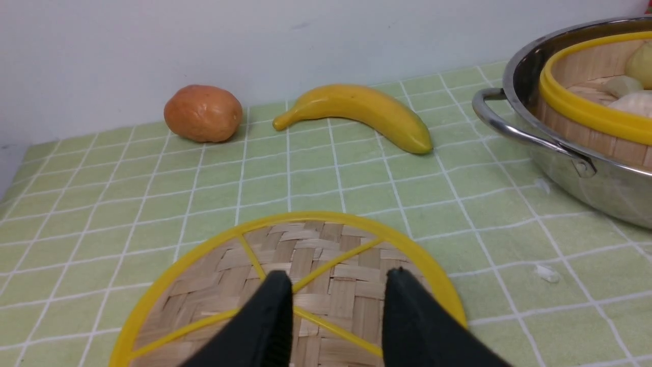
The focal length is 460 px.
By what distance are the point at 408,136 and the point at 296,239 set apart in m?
0.158

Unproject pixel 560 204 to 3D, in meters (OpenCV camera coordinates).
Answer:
(0.176, 0.012, 0.350)

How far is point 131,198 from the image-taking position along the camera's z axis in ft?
1.462

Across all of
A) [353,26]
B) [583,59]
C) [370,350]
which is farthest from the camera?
[353,26]

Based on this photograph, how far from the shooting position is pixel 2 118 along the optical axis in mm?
543

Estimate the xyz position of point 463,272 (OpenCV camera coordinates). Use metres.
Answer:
(0.092, 0.057, 0.312)

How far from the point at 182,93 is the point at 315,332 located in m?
0.331

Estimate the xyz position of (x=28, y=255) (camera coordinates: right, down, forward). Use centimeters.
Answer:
(-25.8, 5.7, 39.8)

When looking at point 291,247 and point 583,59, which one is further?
point 583,59

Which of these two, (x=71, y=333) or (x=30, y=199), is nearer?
(x=71, y=333)

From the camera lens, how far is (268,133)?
0.505 m

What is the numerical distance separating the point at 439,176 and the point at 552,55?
156mm

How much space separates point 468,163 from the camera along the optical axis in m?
0.407

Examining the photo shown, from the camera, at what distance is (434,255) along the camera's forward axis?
0.328 metres

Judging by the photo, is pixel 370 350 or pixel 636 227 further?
pixel 636 227

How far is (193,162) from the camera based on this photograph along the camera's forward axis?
482mm

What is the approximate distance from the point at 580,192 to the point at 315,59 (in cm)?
31.9

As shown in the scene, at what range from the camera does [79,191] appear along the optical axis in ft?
1.541

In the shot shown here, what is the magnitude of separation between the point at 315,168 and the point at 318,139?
5.2 cm

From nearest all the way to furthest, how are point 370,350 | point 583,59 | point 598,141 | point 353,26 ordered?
point 370,350 < point 598,141 < point 583,59 < point 353,26

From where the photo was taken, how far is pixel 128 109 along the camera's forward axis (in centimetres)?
55.2

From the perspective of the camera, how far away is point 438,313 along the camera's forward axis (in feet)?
0.301

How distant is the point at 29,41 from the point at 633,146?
559mm
